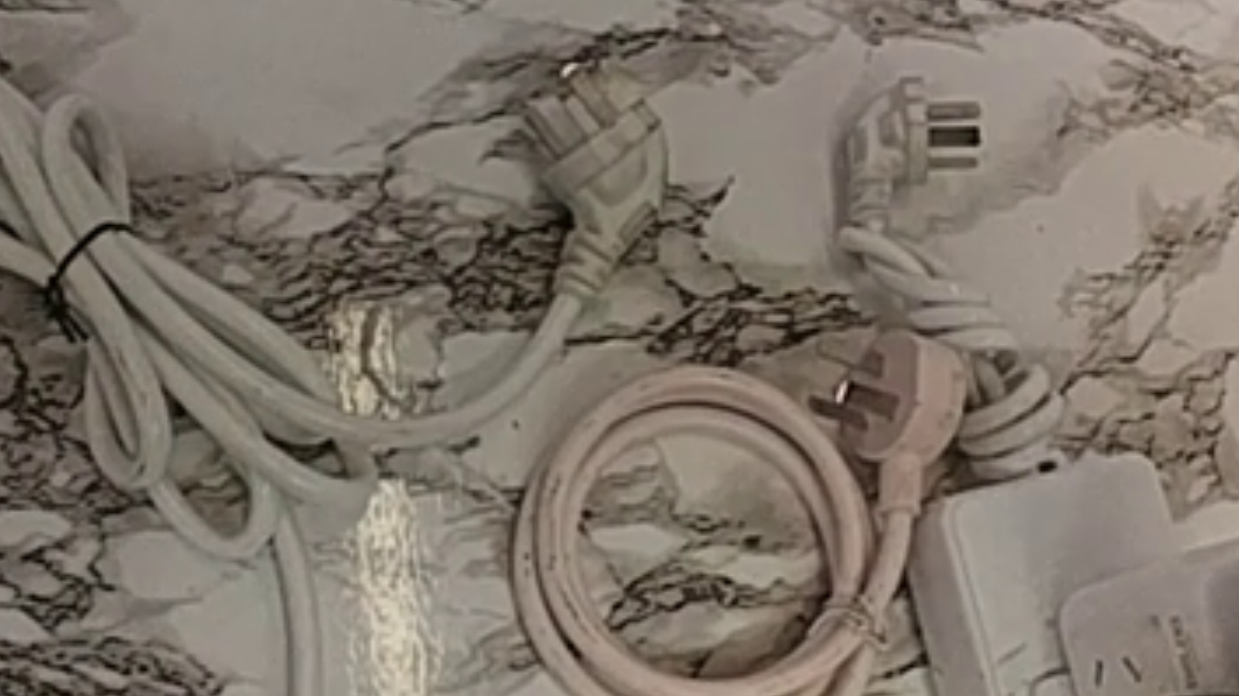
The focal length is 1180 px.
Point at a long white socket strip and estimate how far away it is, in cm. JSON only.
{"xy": [1006, 550], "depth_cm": 30.1}
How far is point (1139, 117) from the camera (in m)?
0.431
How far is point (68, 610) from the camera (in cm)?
23.2
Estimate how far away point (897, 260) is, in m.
0.336
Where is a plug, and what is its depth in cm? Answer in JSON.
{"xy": [603, 141], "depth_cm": 29.9}
